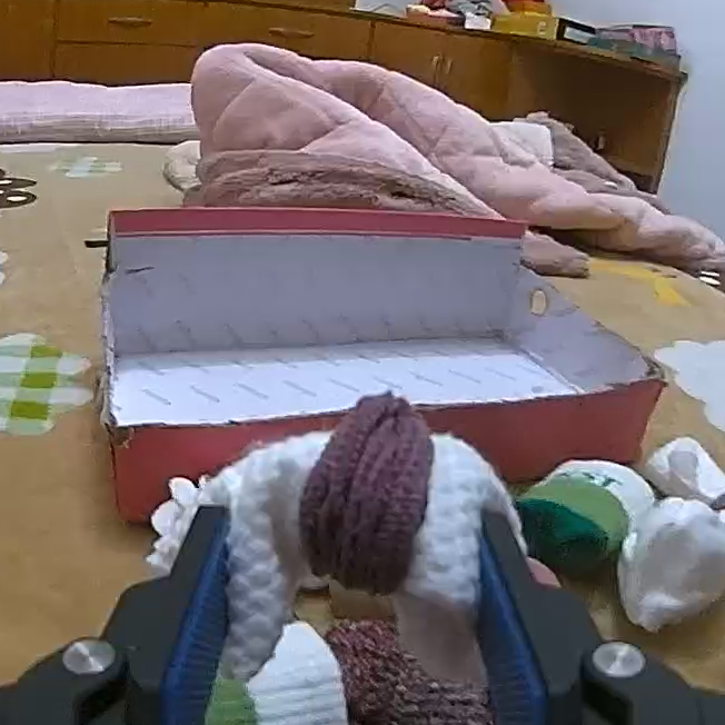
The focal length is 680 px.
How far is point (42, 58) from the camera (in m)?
2.008
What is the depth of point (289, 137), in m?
0.585
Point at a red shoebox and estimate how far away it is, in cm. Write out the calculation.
Pixel: (247, 324)
Edge pixels: (105, 368), (592, 319)
Size in the image = √((592 - 105)² + (368 - 319)²) = 489 px
Physical size ≈ 30.2 cm
Depth = focal length · physical size / size in the image = 680 · 30.2 / 489 = 42.0 cm
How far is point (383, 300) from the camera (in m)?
0.450
